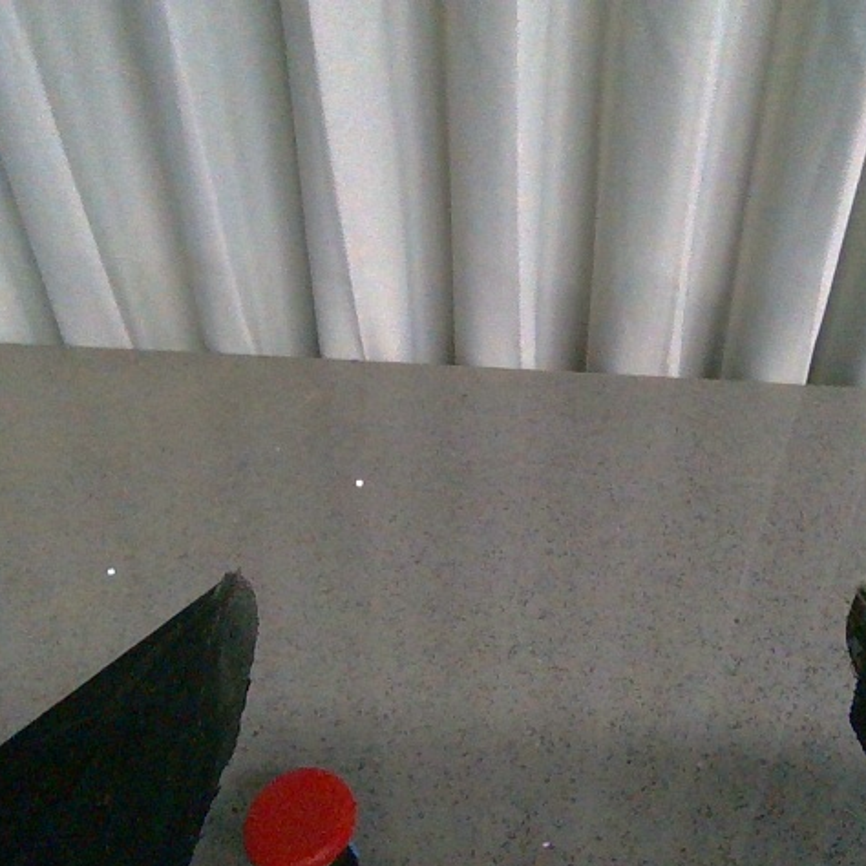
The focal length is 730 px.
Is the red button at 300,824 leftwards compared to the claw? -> yes
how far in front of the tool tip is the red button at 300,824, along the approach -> 0.068 metres ahead.
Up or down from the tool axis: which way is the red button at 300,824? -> You'd move down.
